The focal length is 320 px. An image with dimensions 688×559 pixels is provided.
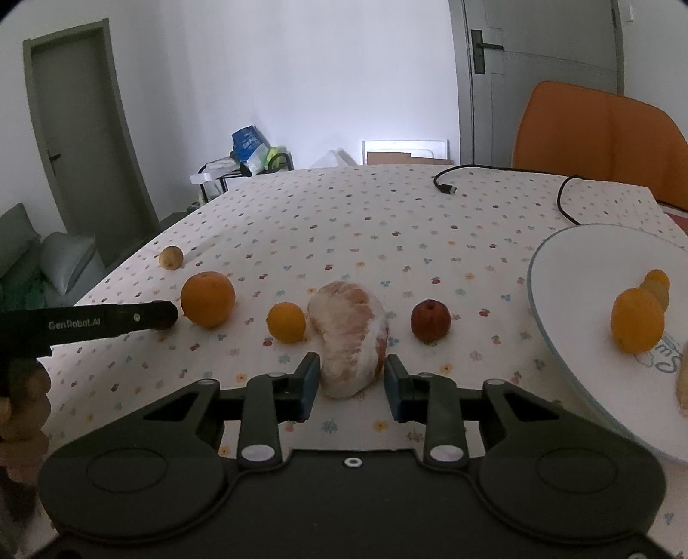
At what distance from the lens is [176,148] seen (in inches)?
81.99

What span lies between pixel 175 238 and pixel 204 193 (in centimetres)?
186.5

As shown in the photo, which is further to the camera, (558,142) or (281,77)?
(281,77)

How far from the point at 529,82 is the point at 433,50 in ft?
1.613

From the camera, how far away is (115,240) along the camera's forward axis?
209.5cm

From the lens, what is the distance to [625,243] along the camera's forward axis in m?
0.186

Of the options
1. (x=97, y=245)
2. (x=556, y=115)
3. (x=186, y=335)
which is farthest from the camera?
(x=97, y=245)

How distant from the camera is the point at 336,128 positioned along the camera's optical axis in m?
1.653

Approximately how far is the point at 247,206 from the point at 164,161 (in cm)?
244.9

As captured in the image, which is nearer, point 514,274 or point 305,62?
point 514,274

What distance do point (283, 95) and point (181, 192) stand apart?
128.9 centimetres

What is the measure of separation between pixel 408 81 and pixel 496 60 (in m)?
0.464

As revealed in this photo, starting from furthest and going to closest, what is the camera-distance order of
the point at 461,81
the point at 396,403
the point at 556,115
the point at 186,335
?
the point at 461,81
the point at 556,115
the point at 186,335
the point at 396,403

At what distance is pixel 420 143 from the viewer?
60.56 inches

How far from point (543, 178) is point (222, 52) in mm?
2072

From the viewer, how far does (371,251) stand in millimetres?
278

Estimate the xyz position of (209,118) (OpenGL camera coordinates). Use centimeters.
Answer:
(-100.6, 115.3, -185.0)

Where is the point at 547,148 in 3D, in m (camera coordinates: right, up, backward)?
(0.368, 0.261, -0.491)

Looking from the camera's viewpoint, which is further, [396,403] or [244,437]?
[396,403]

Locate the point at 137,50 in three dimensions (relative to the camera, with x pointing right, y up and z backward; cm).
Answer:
(-171.9, 185.5, -157.3)

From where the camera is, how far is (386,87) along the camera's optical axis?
1428 mm

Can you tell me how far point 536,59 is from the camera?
1050 mm

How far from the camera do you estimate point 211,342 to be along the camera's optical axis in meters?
0.209
